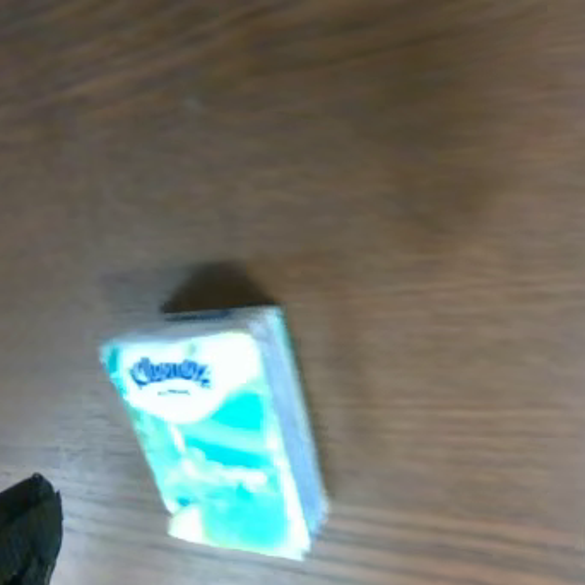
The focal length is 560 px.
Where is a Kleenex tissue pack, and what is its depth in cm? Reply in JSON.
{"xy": [204, 373], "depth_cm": 15.2}
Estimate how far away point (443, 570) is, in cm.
18.3
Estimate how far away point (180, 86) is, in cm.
15.5
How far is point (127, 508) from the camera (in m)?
0.23
